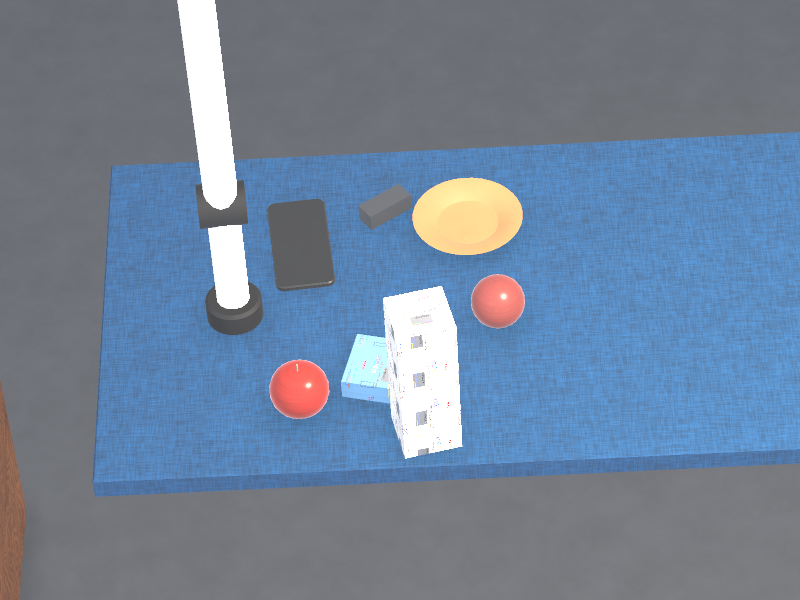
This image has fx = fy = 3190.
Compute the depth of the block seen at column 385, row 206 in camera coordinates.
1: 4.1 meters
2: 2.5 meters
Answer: 1
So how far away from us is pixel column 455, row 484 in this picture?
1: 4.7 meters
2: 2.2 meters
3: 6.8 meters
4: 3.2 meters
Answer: 1
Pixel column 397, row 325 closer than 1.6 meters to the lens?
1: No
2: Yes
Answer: 1
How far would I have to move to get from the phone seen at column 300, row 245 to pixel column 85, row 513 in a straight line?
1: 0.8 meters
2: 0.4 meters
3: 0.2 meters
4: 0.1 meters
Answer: 1
